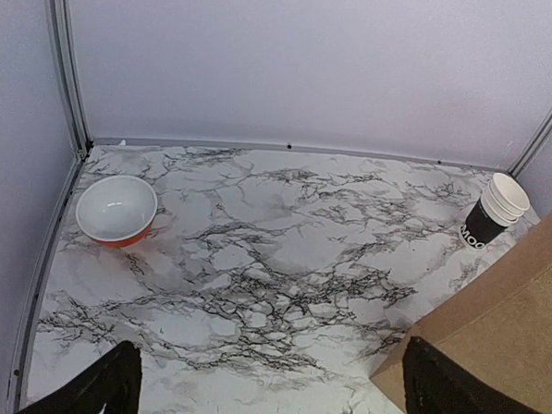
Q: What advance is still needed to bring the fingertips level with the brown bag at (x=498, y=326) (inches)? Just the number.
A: 2.3
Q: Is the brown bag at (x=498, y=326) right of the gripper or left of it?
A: right
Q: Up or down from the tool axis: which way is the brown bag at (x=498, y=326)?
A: down
